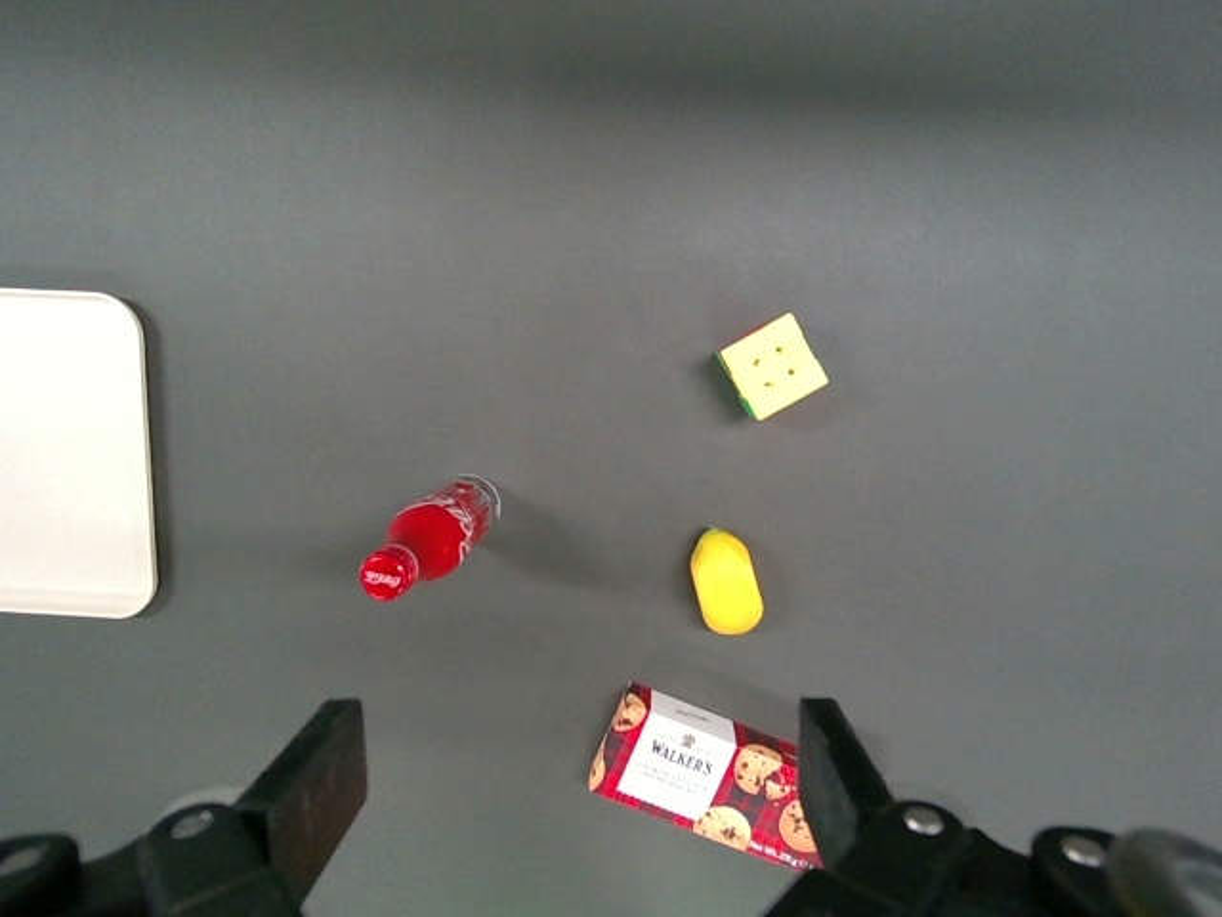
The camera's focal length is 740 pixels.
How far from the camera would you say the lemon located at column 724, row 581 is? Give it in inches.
~21.8 in
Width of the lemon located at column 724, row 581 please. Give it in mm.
~47 mm
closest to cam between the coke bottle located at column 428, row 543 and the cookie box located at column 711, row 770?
The coke bottle
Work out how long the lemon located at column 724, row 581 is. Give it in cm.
~8.3 cm
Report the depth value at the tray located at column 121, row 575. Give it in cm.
~61.3 cm
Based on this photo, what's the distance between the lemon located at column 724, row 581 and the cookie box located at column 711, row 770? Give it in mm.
~157 mm
